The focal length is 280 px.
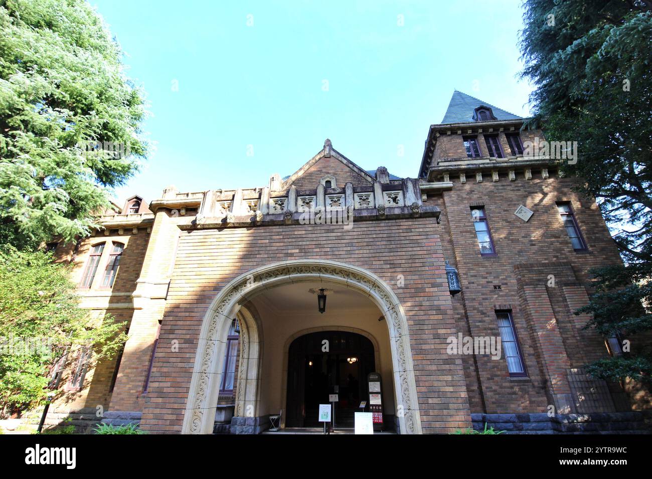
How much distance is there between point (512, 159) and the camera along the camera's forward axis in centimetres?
1243

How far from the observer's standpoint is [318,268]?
689 centimetres

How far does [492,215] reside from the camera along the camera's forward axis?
38.2ft

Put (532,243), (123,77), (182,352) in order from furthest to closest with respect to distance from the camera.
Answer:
(123,77) → (532,243) → (182,352)

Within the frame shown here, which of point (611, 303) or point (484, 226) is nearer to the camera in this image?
point (611, 303)

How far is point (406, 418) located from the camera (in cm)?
555

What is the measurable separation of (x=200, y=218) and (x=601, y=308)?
40.2ft

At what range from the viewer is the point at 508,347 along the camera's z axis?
9.73 metres

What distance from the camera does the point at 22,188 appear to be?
10.6 metres

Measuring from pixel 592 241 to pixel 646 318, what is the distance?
4077 mm

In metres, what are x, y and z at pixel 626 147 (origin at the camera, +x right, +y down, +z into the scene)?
(9.74, -2.98, 9.18)

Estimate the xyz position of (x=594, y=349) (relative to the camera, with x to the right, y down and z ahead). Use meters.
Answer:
(8.64, 3.57, 9.13)

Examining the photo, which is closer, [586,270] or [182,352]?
[182,352]

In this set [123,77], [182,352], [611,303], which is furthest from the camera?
[123,77]

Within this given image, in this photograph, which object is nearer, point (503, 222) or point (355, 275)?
point (355, 275)

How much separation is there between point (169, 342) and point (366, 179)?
11692mm

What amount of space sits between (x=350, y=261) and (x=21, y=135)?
44.7 feet

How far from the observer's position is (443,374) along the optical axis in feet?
18.3

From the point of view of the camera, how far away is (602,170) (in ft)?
32.4

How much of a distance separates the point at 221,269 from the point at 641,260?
14605 mm

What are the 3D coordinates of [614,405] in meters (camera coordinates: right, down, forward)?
(8.46, 4.86, 8.31)

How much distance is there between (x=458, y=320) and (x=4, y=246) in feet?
57.3

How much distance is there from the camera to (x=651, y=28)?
24.2ft
